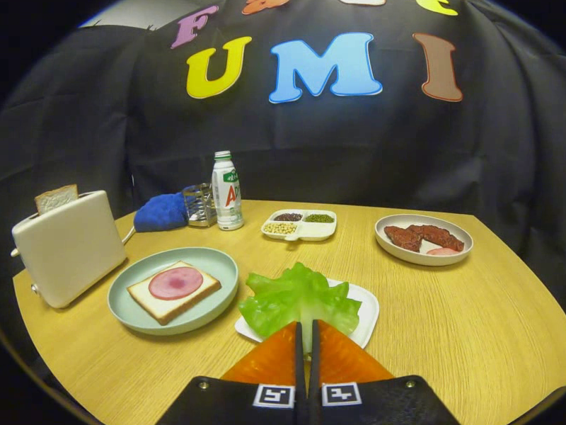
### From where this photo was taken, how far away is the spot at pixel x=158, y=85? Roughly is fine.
Close to 874 millimeters.

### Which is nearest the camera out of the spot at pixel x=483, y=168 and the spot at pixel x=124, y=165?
The spot at pixel x=483, y=168 is in front.

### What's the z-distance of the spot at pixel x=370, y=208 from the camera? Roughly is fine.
It's about 611 millimeters away.

